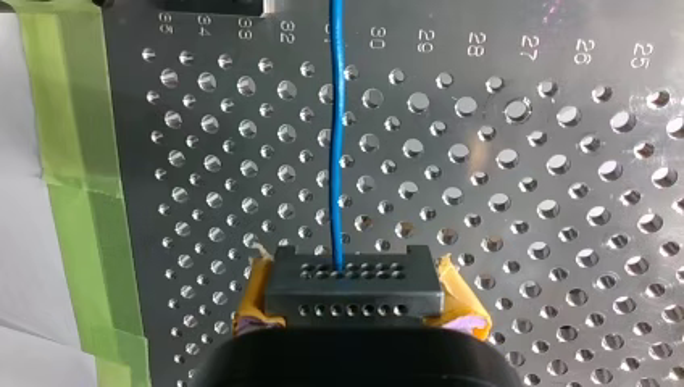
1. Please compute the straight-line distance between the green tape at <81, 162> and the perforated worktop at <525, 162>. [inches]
9.0in.
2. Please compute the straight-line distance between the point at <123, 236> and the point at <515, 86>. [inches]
8.7in.
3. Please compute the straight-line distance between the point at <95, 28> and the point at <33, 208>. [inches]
4.8in.
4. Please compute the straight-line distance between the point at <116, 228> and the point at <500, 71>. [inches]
8.6in.
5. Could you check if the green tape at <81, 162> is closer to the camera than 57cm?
Yes.
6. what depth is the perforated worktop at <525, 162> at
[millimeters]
205mm.
